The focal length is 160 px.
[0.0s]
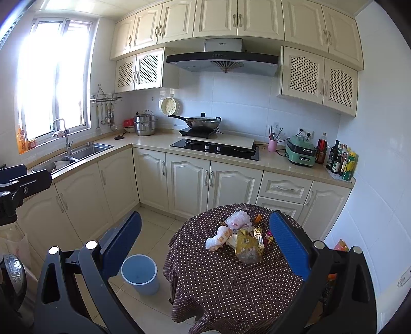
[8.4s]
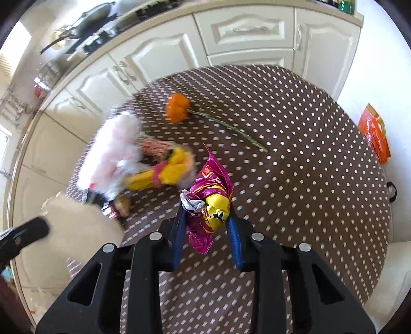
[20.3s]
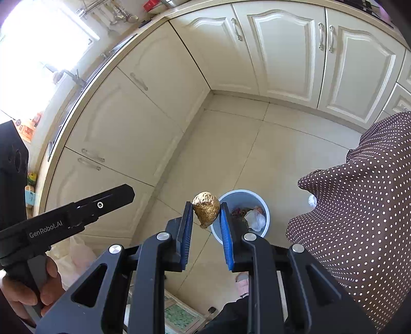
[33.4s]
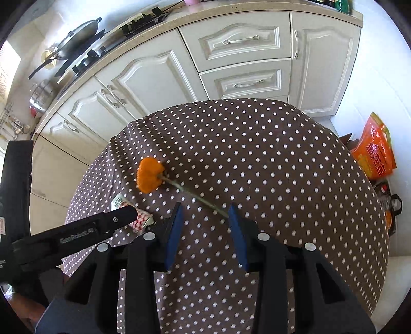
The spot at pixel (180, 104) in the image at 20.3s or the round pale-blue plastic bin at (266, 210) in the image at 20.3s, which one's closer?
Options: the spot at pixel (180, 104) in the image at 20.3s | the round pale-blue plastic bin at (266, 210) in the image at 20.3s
the round pale-blue plastic bin at (266, 210) in the image at 20.3s
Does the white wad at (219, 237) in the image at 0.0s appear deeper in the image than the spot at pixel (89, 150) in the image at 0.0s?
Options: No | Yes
No
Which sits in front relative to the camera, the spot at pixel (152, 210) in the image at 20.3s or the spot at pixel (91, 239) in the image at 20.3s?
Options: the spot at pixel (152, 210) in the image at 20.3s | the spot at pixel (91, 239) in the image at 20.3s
the spot at pixel (91, 239) in the image at 20.3s
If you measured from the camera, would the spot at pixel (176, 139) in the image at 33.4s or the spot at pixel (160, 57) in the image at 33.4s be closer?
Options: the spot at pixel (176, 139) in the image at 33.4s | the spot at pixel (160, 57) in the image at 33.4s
the spot at pixel (176, 139) in the image at 33.4s
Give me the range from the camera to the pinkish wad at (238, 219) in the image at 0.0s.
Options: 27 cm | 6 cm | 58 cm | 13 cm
58 cm
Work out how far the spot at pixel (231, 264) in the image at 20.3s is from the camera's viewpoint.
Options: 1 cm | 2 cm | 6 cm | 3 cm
6 cm
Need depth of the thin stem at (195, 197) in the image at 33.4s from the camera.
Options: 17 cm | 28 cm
17 cm
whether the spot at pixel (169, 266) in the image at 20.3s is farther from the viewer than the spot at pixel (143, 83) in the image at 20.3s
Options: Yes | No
No
